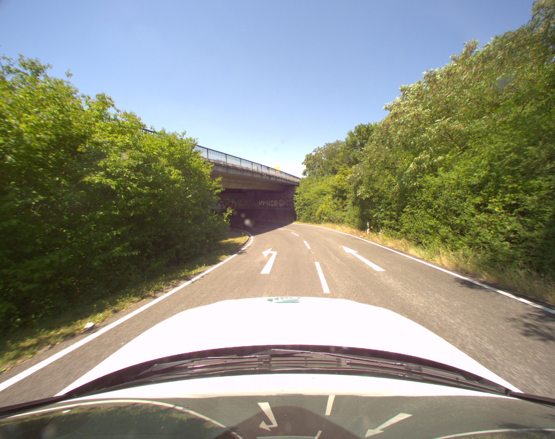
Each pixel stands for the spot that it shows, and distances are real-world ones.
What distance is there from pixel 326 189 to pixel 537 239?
2514 cm

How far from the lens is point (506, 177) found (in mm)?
5348

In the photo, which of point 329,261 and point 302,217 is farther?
point 302,217

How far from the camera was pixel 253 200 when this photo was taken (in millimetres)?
45724

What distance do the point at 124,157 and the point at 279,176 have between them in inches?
962

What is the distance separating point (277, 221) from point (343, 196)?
13.1 m

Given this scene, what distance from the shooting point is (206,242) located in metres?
9.33

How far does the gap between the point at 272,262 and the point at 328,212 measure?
18239 millimetres

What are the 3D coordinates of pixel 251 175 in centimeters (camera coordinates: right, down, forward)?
(-294, -408, 2021)

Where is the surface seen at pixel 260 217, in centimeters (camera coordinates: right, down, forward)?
(-401, -21, 3980)

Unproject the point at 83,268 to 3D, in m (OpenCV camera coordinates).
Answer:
(-4.21, 1.05, 4.43)

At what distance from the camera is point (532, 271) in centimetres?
474

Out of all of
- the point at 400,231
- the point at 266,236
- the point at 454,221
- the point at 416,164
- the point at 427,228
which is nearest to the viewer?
the point at 454,221

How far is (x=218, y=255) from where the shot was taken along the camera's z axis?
882 cm

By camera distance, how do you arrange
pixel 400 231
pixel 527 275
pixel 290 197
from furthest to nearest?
pixel 290 197, pixel 400 231, pixel 527 275

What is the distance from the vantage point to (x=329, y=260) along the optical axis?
292 inches

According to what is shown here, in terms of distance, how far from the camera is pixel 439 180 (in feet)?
25.2

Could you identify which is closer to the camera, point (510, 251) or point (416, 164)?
point (510, 251)

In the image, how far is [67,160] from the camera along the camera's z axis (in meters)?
4.04

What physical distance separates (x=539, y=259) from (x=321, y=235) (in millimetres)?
11712

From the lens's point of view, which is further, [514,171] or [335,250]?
[335,250]

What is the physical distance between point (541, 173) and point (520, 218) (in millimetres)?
1247

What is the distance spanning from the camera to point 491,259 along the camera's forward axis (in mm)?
5504
